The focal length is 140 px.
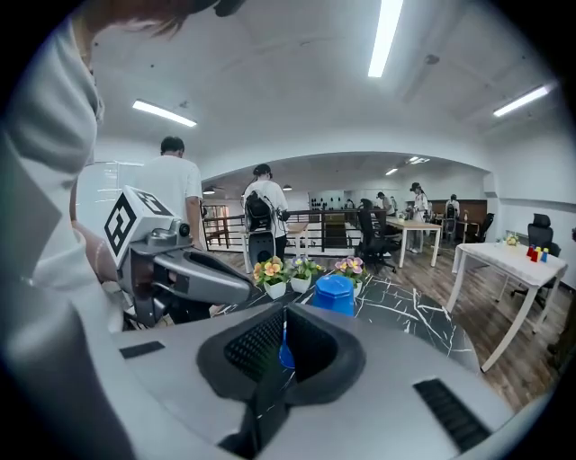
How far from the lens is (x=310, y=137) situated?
227.2 centimetres

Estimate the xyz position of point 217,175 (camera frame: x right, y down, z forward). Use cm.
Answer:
(-175.3, -152.3, 304.0)

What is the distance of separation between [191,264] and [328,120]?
3092 mm

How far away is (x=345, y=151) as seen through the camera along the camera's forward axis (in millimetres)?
2211

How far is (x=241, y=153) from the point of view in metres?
2.704

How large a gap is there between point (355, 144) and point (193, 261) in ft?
9.855

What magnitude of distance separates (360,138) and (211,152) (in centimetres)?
338.4

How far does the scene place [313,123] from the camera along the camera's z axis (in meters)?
2.155

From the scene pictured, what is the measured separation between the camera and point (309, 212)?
9.484ft

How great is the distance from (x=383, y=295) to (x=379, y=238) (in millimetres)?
1818

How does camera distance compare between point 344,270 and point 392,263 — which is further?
point 392,263

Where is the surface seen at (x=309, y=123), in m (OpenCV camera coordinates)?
(0.424, -2.180, 2.173)

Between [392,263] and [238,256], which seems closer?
[392,263]

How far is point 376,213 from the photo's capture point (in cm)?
236.5

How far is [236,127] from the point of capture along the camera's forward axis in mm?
2440

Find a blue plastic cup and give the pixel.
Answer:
[283,349]

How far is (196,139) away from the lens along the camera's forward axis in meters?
2.611

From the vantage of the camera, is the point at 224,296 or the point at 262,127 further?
the point at 262,127
